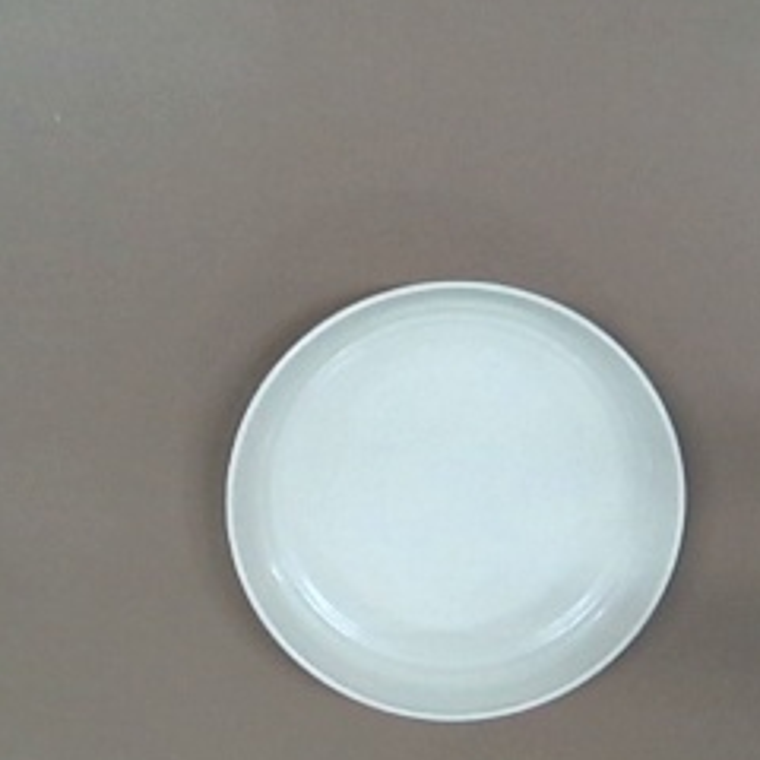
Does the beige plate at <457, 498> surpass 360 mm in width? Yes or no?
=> no
